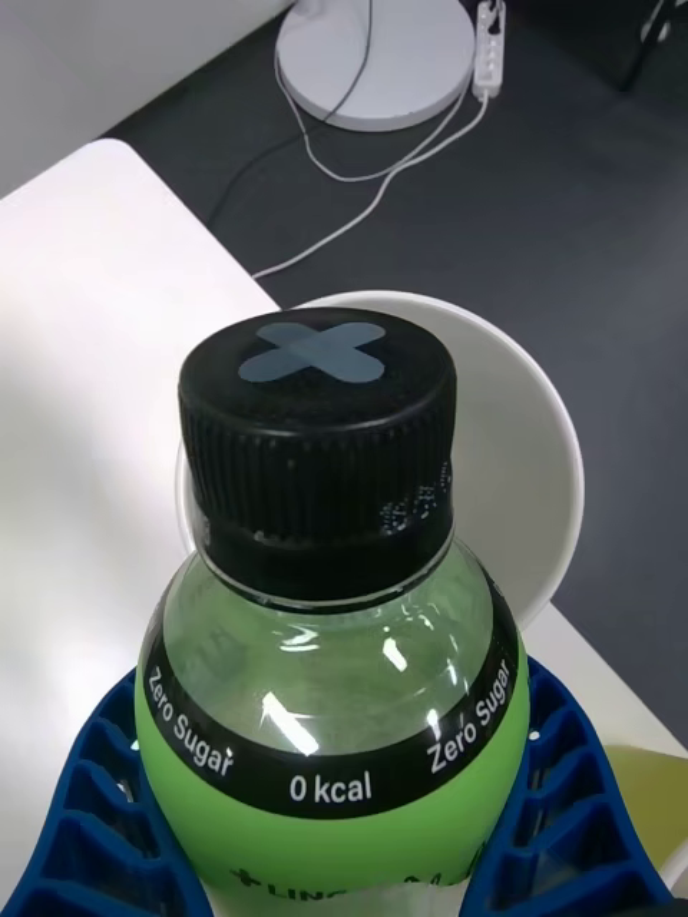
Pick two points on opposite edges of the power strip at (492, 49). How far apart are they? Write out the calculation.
Physical span ≈ 7.7 cm
Edge pixels: (476, 49), (503, 50)
Apparent span = √((503 − 476)² + (50 − 49)²) = 27 px
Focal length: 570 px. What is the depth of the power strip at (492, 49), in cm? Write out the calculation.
Distance = focal length × physical span / apparent span = 570 × 7.7 / 27 = 162.6 cm
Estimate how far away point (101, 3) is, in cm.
133.6
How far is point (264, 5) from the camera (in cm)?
164.4
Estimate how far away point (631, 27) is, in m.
1.642
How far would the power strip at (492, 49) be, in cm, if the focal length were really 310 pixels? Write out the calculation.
Distance = focal length × physical span / apparent span = 310 × 7.7 / 27 = 88.4 cm
